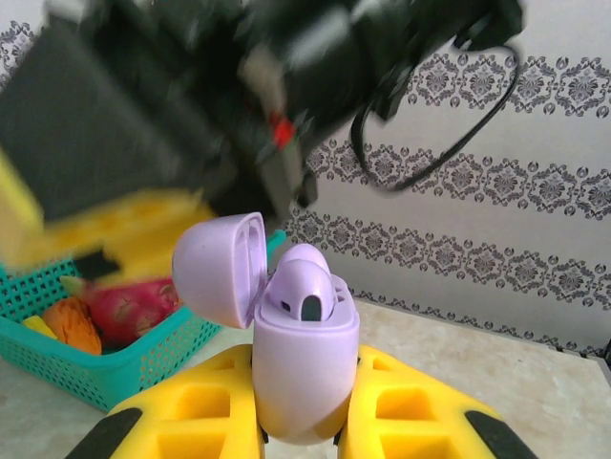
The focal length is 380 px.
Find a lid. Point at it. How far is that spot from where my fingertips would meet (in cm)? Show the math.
Where the fingertips would meet: at (302, 369), depth ≈ 9.4 cm
Lid: at (220, 262), depth ≈ 7.1 cm
Forward = object depth - fingertip depth = 7.1 - 9.4 = -2.3 cm
Right of the fingertips ≈ -1.6 cm
Down from the fingertips ≈ -2.9 cm
Straight-line distance = √(forward² + right² + down²) = √((-2.3)² + (-1.6)² + (-2.9)²) = 4.0 cm
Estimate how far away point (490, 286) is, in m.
0.598
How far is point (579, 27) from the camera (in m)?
0.458
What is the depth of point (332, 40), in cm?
10.7
